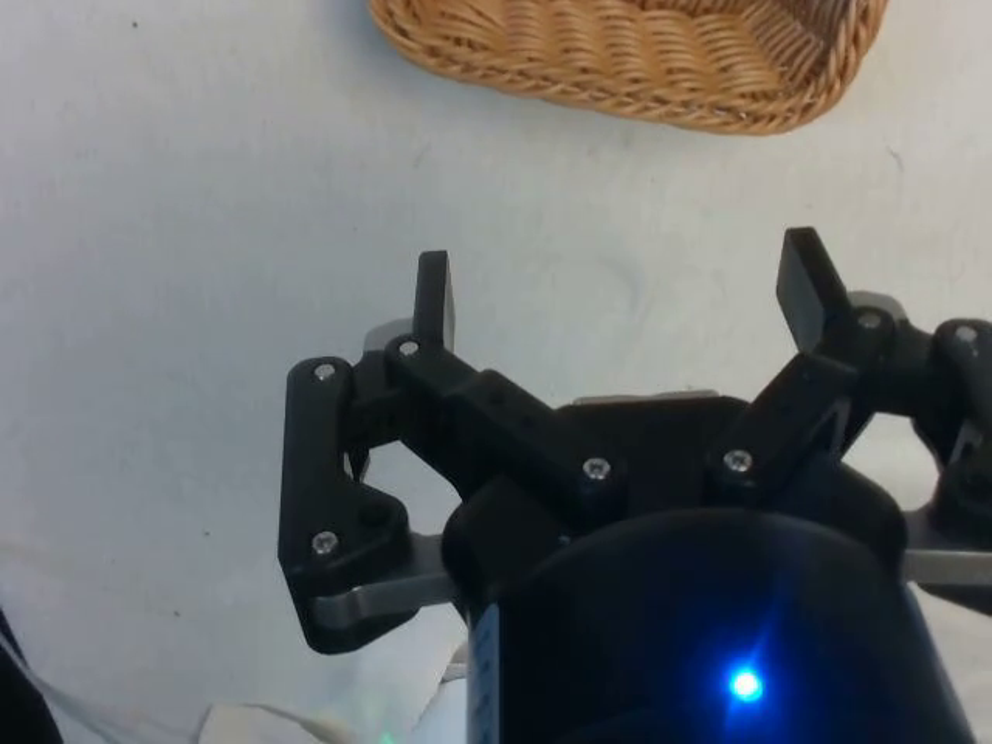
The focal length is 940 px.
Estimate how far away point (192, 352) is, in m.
0.524
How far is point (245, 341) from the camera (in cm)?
51.9
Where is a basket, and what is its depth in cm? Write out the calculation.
Location: (715, 65)
Opposite edges: (423, 67), (857, 67)
Apparent size = 857 - 423 = 434 px
Physical size ≈ 16.5 cm
Distance from the camera = focal length * physical size / apparent size = 940 * 16.5 / 434 = 35.7 cm
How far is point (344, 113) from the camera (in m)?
0.439
